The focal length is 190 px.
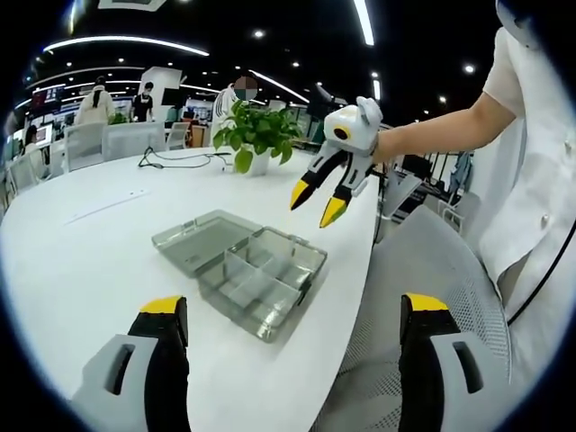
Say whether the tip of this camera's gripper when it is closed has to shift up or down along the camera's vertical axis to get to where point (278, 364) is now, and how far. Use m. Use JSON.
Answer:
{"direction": "down", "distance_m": 0.098}

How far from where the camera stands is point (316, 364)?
0.158 metres

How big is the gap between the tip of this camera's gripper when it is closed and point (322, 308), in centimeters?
14.8

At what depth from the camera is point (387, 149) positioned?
0.912ft

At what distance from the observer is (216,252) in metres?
0.259

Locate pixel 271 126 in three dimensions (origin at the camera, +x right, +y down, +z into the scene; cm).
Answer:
(-7.7, -32.6, 64.4)

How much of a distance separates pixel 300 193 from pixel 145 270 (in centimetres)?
26.8

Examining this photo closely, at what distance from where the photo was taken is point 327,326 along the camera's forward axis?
8.32 inches

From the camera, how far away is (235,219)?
13.76 inches

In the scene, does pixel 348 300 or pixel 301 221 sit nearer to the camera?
pixel 348 300

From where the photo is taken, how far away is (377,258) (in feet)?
1.189

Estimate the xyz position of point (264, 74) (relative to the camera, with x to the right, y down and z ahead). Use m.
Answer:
(-0.786, -3.948, 4.218)

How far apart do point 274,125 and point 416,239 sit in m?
0.594

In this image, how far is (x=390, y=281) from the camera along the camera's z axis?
0.274 metres

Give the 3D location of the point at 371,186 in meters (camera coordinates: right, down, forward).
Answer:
(0.498, -0.177, 1.114)

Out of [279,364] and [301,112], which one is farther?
[301,112]

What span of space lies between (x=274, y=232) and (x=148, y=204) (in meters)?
0.333

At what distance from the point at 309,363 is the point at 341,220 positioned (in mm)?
418

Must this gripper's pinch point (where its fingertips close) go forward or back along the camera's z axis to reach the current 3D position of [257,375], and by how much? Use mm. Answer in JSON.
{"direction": "forward", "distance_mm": 20}

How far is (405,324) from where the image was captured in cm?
7.4

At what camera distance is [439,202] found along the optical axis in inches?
80.34

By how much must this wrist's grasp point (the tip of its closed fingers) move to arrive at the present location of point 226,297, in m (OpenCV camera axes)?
(-0.071, 0.027, 0.059)

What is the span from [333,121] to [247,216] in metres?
0.288

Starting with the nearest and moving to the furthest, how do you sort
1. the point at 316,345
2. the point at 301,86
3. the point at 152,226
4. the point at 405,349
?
the point at 405,349 → the point at 316,345 → the point at 152,226 → the point at 301,86

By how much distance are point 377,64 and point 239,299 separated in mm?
4497

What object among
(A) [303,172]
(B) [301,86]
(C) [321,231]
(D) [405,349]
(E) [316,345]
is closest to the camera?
(D) [405,349]

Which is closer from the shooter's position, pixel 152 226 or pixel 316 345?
pixel 316 345
